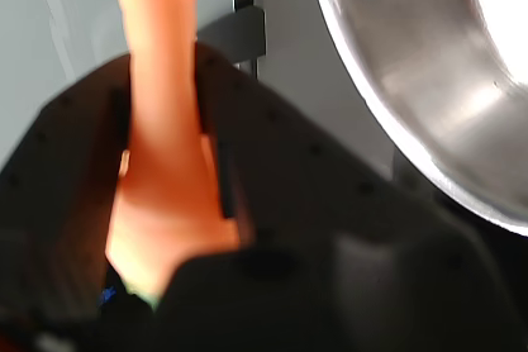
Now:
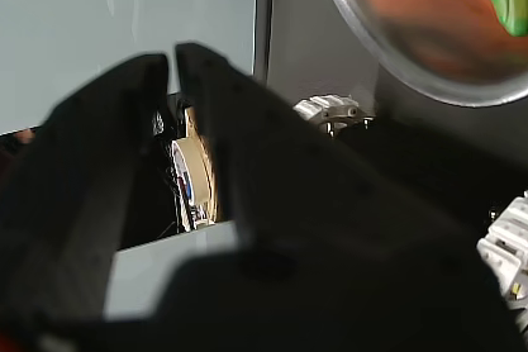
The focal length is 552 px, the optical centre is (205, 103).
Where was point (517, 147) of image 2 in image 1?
out of view
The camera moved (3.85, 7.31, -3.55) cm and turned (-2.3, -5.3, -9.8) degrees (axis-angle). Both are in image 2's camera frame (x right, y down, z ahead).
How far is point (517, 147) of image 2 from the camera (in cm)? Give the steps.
Same point in image 1: out of view, so can't triangulate
Estimated depth: about 29.5 cm
